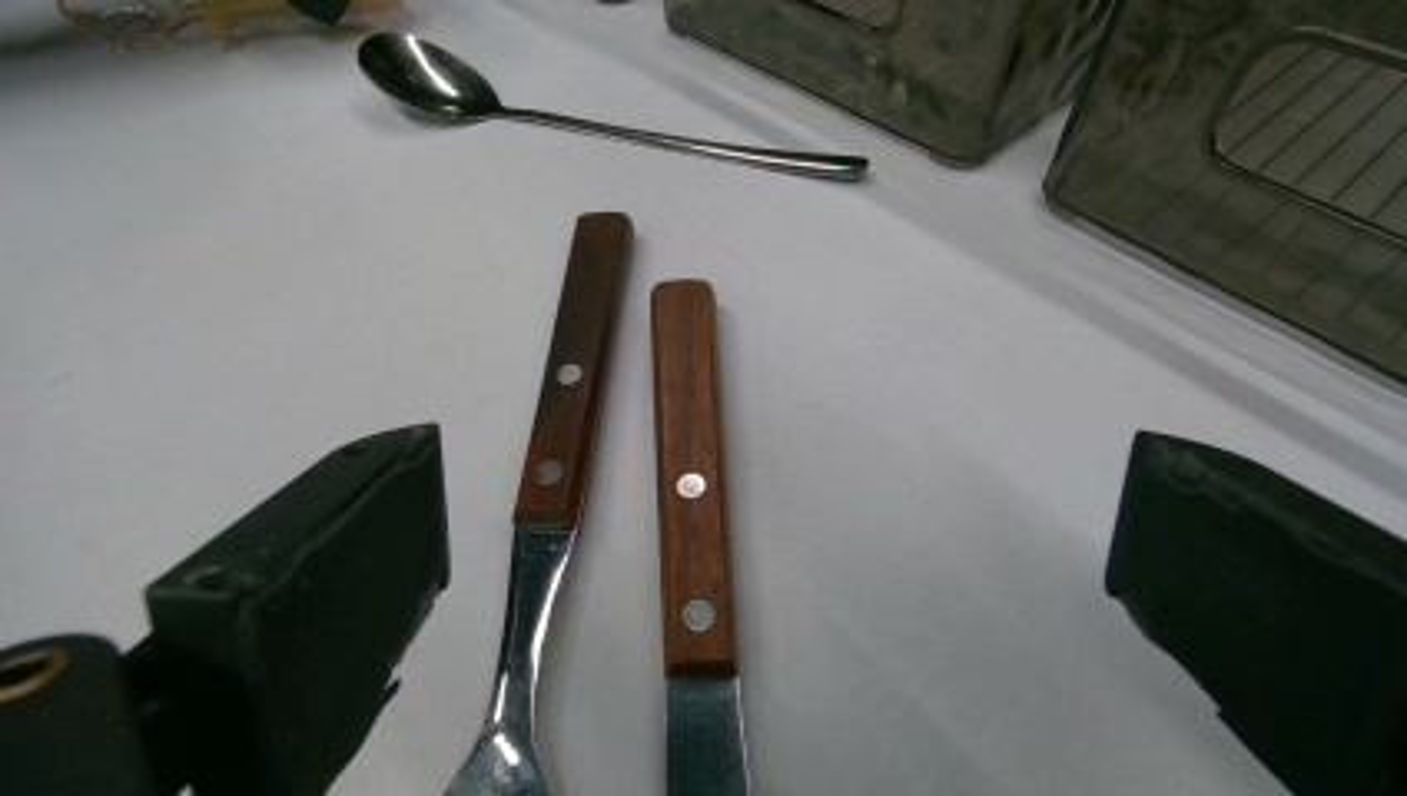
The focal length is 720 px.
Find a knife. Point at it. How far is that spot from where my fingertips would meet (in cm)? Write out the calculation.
Where the fingertips would meet: pixel (760, 439), depth ~ 11.2 cm
Knife: pixel (705, 747), depth ~ 11.9 cm
Ahead = object depth - fingertip depth = 11.9 - 11.2 = 0.7 cm
Right of the fingertips ~ -0.8 cm
Down from the fingertips ~ 5.1 cm
Distance = sqrt(ahead**2 + right**2 + down**2) = sqrt(0.7**2 + (-0.8)**2 + 5.1**2) = 5.2 cm
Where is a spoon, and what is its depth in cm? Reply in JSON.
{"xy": [416, 71], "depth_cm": 25.2}
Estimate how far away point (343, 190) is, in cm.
23.4
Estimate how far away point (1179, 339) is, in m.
0.173
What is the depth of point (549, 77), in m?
0.274
